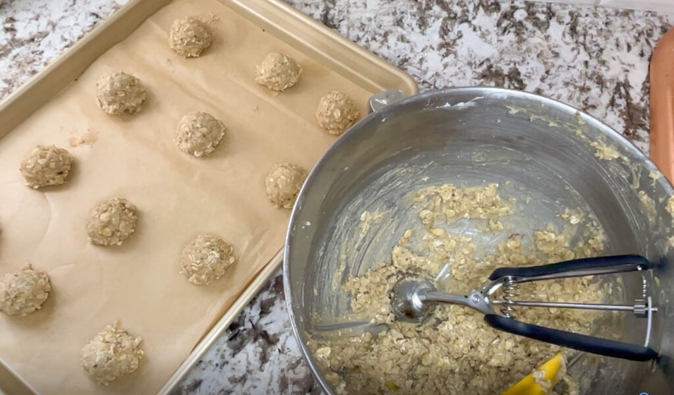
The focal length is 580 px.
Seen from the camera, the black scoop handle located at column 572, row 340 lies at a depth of 38.1 cm.
